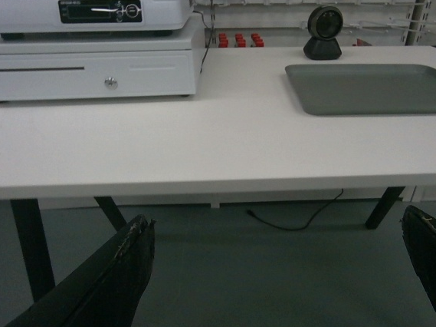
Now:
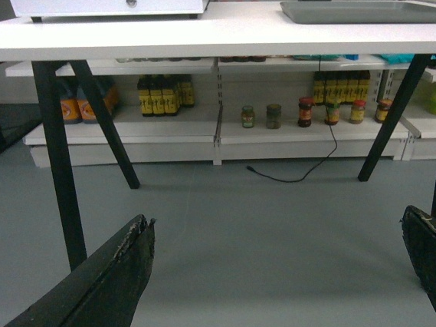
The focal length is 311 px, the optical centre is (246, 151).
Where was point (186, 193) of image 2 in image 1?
[182, 245]
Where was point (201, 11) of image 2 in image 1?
[194, 91]
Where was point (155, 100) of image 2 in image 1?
hidden
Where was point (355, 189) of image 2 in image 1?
[363, 240]
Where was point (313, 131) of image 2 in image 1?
hidden
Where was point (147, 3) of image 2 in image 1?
[130, 85]
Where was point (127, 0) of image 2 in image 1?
[106, 82]
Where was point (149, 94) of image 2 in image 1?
hidden
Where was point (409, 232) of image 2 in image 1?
on the gripper
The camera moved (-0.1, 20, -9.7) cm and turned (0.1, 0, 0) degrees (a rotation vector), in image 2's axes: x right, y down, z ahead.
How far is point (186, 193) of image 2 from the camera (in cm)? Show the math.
Same point in image 1: (182, 245)
Lens distortion: small
Without the rotation = (182, 245) rotated by (-0.1, 0, 0) degrees = (182, 246)
Parallax in y = 246 − 193 = 53 px
Pixels from centre = 246 − 151 = 95 px
Depth = (focal length × move down − pixels from centre × move ahead) / parallax = (311 × 20 − 95 × (-9.7)) / 53 = (6220 − (-921.5)) / 53 = 7141.5 / 53 = 134.7 cm
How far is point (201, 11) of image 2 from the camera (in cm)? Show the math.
Same point in image 1: (194, 91)
Lens distortion: small
Without the rotation = (194, 91) rotated by (-0.1, 0, 0) degrees = (194, 92)
Parallax in y = 92 − 11 = 81 px
Pixels from centre = 92 − 151 = -59 px
Depth = (focal length × move down − pixels from centre × move ahead) / parallax = (311 × 20 − (-59) × (-9.7)) / 81 = (6220 − 572.3) / 81 = 5647.7 / 81 = 69.7 cm
